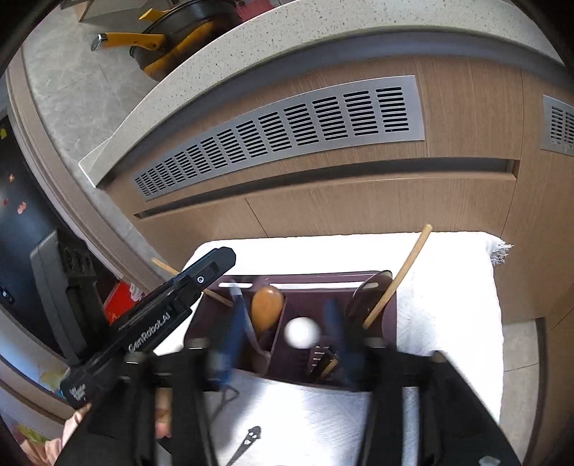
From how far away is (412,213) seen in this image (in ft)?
0.921

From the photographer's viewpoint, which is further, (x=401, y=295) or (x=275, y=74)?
(x=401, y=295)

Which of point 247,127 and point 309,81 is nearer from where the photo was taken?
point 309,81

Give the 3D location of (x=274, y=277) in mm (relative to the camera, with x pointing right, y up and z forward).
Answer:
(-11, -31, 204)

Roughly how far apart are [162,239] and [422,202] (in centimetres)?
66.6

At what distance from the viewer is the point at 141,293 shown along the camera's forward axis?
1331 millimetres

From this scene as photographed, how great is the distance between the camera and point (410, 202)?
10.61 inches

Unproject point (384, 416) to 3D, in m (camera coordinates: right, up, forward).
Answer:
(0.030, -0.052, 0.046)

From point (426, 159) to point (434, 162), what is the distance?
0.012m

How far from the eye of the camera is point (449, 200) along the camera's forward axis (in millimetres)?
240

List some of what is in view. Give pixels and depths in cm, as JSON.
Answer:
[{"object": "dark purple utensil caddy", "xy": [305, 278], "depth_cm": 19.2}, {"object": "grey vent", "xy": [287, 122], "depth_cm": 24.5}, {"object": "wooden spoon", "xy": [267, 307], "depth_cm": 19.1}, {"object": "dark spoon", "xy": [370, 290], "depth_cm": 15.8}, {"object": "white cloth", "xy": [448, 287], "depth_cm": 21.9}]

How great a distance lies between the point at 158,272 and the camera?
0.699 metres

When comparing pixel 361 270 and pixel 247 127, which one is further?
pixel 361 270

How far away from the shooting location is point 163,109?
242 mm

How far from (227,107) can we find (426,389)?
0.334 metres

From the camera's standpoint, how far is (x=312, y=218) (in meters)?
0.358

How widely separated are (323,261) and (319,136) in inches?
7.18

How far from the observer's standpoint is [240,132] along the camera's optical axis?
27.4 cm
